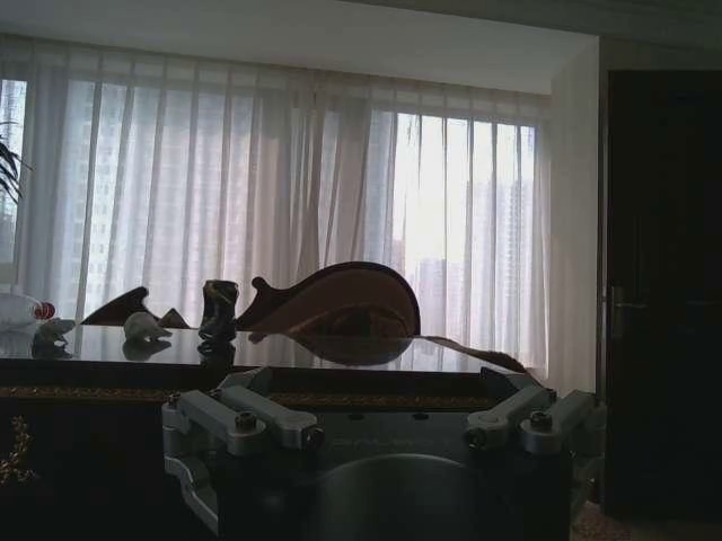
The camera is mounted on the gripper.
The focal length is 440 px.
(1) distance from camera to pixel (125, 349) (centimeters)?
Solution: 57.8 centimeters.
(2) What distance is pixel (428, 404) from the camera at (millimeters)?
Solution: 519 millimeters.
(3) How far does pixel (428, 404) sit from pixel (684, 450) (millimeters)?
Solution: 2045 millimeters.
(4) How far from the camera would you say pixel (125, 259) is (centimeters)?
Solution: 270.1 centimeters.
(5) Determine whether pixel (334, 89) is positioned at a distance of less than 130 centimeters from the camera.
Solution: No.
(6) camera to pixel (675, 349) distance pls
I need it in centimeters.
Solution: 194.8 centimeters.
